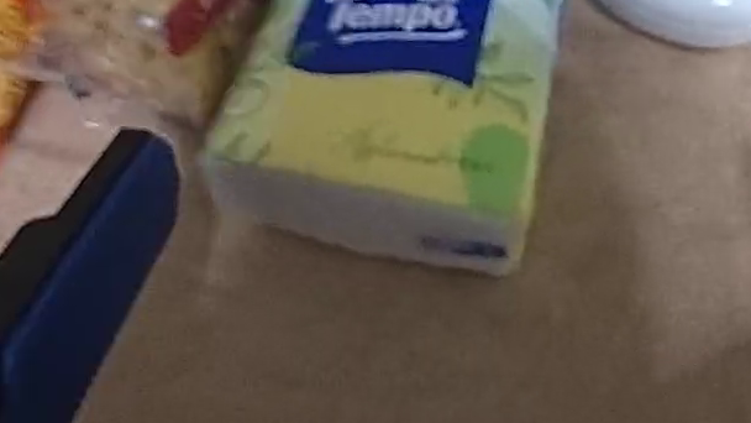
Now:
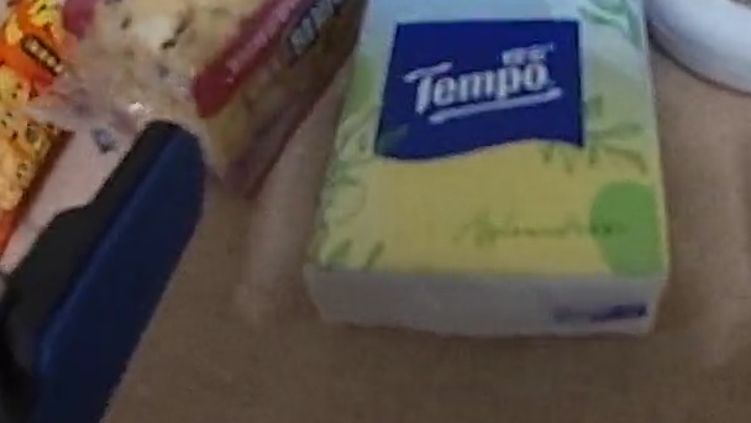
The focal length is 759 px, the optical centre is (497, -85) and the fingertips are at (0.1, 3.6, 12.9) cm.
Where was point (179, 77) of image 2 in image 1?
[156, 21]
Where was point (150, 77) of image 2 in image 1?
[126, 26]
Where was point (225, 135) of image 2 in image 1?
[199, 76]
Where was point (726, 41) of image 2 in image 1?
out of view
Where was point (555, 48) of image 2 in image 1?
out of view
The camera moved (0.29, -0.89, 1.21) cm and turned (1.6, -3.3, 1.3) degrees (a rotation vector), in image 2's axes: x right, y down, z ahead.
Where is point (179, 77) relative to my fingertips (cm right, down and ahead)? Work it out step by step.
Match in image 1: (156, 21)
Lens distortion: too large to triangulate
Depth ≈ 11.0 cm
Right of the camera ≈ -5.0 cm
Down from the camera ≈ 2.5 cm
From the fingertips = (right, down, depth) − fingertips = (-5.0, 2.5, 11.0) − (0.1, 3.6, 12.9) = (-5.1, -1.1, -1.9) cm
Would the fingertips close on that exact spot? no
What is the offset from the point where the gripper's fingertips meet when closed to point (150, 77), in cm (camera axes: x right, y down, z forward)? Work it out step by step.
Match in image 1: (126, 26)
Lens distortion: too large to triangulate
Depth ≈ 11.0 cm
Right of the camera ≈ -5.5 cm
Down from the camera ≈ 2.6 cm
From the fingertips = (right, down, depth) − fingertips = (-5.5, 2.6, 11.0) − (0.1, 3.6, 12.9) = (-5.6, -1.0, -1.9) cm
Would the fingertips close on that exact spot? no
